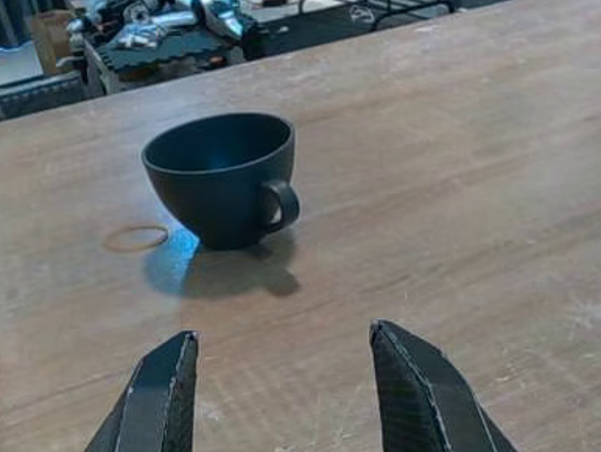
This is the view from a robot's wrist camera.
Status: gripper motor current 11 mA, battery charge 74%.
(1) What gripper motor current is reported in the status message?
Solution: The reported gripper motor current is 11 mA.
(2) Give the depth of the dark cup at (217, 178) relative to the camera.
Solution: 14in
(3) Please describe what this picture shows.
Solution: A dark cup stands on a wooden-looking table near a thin tan ring, with two black gripper fingers in the foreground and assorted equipment in the background.
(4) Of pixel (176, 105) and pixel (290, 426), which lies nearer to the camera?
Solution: pixel (290, 426)
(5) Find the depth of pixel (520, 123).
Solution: 21in
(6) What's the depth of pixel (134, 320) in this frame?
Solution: 14in
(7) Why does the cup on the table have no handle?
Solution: The cup does in fact have a handle.
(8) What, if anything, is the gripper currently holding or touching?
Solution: Nothing.
